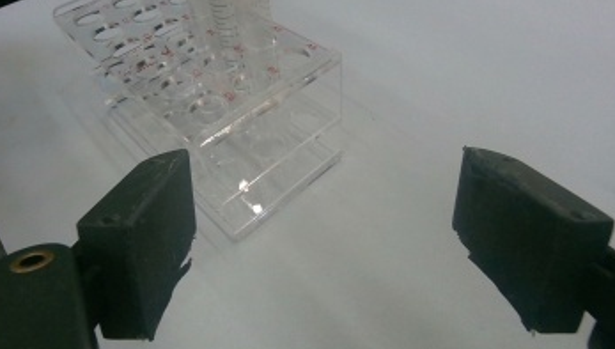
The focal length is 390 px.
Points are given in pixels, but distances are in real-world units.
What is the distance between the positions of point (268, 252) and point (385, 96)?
135mm

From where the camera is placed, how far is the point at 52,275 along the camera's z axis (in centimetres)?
6.1

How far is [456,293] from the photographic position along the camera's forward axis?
0.176m

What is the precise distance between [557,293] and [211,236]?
16.1cm

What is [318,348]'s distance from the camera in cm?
16.5

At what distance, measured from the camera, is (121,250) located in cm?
6.7

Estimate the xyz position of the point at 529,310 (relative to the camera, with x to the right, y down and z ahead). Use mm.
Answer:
(45, 28, 79)

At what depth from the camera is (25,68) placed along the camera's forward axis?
12.11 inches

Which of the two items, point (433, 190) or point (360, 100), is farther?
point (360, 100)

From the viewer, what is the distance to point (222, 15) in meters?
0.181

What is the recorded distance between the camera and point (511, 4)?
12.74 inches

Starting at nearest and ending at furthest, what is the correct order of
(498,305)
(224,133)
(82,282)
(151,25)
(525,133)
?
1. (82,282)
2. (224,133)
3. (498,305)
4. (151,25)
5. (525,133)

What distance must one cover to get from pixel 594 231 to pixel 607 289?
0.010 meters

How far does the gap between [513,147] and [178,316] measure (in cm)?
20.4

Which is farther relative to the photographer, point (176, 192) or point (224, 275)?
point (224, 275)

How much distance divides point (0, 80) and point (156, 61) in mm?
206

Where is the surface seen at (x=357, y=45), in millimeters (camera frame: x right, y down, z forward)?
(38, -100, 301)

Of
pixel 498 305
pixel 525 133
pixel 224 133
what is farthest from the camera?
pixel 525 133

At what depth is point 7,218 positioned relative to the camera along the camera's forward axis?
21.5cm

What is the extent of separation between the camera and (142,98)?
0.170m

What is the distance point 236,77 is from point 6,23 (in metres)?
0.327

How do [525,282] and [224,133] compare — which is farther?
[224,133]

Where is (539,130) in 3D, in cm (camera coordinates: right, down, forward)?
(14.0, -2.7, 23.5)
